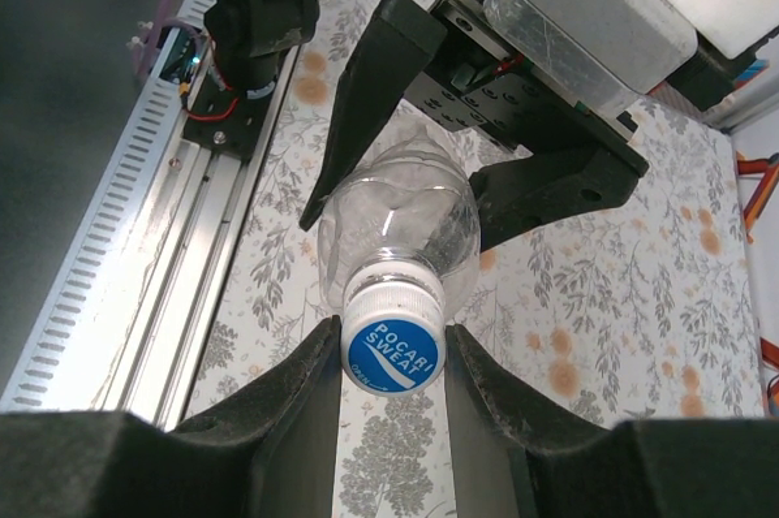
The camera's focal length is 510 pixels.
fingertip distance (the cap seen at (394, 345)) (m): 0.012
